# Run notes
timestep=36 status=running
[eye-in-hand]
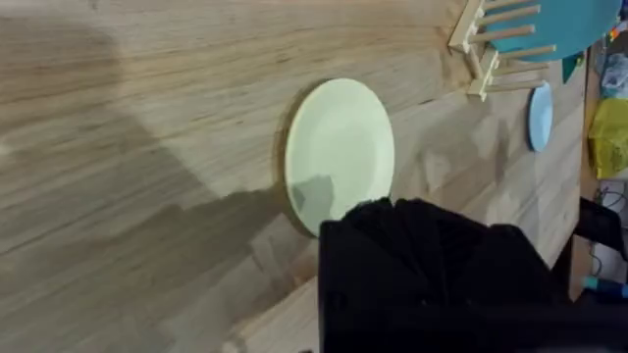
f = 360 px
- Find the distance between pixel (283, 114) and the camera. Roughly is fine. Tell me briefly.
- Pixel (283, 114) has a depth from the camera of 22 cm.
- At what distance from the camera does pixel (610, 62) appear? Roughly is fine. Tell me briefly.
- The z-distance from the camera to pixel (610, 62) is 184 cm.
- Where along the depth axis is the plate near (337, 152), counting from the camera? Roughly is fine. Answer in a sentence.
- The plate near (337, 152) appears at a camera distance of 26 cm.
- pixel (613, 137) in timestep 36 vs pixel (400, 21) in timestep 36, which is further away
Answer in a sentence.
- Looking at pixel (613, 137) in timestep 36 and pixel (400, 21) in timestep 36, the one further back is pixel (613, 137) in timestep 36.
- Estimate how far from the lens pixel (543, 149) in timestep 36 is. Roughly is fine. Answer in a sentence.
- Measured from the camera, pixel (543, 149) in timestep 36 is 64 cm away.
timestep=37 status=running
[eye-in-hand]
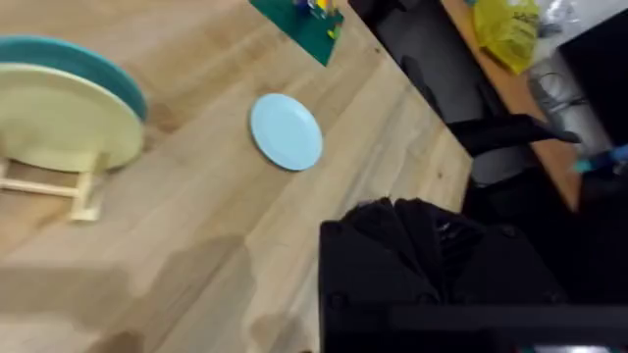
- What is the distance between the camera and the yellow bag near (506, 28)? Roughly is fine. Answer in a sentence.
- From the lens, the yellow bag near (506, 28) is about 159 cm away.
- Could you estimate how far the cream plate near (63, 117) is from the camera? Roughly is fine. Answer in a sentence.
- The distance between the lens and the cream plate near (63, 117) is 26 cm.
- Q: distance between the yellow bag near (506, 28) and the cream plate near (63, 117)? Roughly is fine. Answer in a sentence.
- A string stretched from the yellow bag near (506, 28) to the cream plate near (63, 117) would measure 181 cm.
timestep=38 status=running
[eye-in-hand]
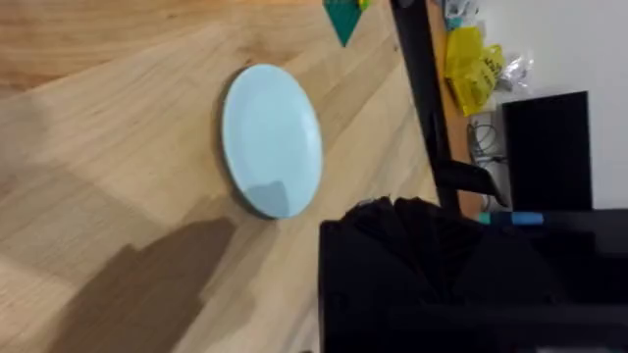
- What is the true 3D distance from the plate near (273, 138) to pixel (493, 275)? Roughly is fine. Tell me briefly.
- The plate near (273, 138) and pixel (493, 275) are 18 cm apart.
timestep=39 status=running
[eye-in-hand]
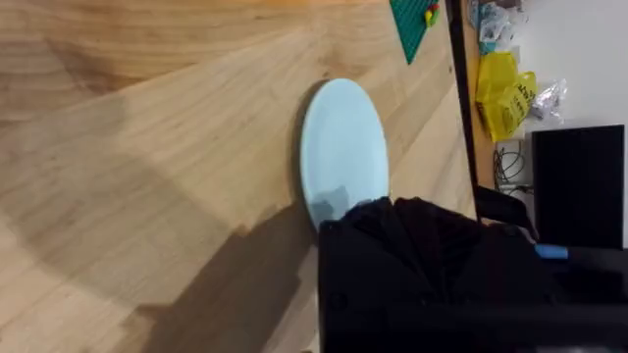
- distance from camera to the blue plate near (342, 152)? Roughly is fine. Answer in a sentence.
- The z-distance from the camera to the blue plate near (342, 152) is 23 cm.
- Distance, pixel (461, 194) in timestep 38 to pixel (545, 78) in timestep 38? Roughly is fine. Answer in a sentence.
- The vector from pixel (461, 194) in timestep 38 to pixel (545, 78) in timestep 38 has a length of 75 cm.
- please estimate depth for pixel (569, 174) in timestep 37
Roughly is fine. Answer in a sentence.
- From the lens, pixel (569, 174) in timestep 37 is about 184 cm away.
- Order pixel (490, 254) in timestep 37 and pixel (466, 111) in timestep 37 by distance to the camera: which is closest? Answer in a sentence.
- Comparing how far pixel (490, 254) in timestep 37 and pixel (466, 111) in timestep 37 are from the camera, the nearer is pixel (490, 254) in timestep 37.
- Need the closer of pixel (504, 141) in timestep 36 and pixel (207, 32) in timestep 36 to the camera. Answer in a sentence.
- Between pixel (504, 141) in timestep 36 and pixel (207, 32) in timestep 36, the lens is nearest to pixel (207, 32) in timestep 36.
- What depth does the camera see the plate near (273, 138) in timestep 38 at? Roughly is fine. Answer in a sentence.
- The range from the camera to the plate near (273, 138) in timestep 38 is 27 cm.
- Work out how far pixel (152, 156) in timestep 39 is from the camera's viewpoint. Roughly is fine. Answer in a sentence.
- From where the picture was taken, pixel (152, 156) in timestep 39 is about 13 cm away.
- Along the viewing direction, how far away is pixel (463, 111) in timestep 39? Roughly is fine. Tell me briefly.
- The depth of pixel (463, 111) in timestep 39 is 156 cm.
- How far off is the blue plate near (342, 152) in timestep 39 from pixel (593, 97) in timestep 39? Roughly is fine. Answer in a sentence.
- Going straight from pixel (593, 97) in timestep 39 to the blue plate near (342, 152) in timestep 39 covers 206 cm.
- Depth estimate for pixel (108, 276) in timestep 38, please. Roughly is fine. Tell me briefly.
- The camera depth at pixel (108, 276) in timestep 38 is 16 cm.
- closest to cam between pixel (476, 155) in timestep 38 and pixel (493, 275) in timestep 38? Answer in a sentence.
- Between pixel (476, 155) in timestep 38 and pixel (493, 275) in timestep 38, the one closer to the camera is pixel (493, 275) in timestep 38.
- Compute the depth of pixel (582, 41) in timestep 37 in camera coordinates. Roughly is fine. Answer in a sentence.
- The distance between the lens and pixel (582, 41) in timestep 37 is 174 cm.
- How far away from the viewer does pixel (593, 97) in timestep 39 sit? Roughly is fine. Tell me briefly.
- Pixel (593, 97) in timestep 39 sits 174 cm from the camera.
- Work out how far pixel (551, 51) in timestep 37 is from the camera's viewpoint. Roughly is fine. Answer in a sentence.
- The camera is separated from pixel (551, 51) in timestep 37 by 189 cm.
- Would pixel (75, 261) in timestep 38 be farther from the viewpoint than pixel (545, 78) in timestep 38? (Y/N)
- N
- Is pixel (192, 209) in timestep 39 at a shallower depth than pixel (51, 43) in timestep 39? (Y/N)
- N
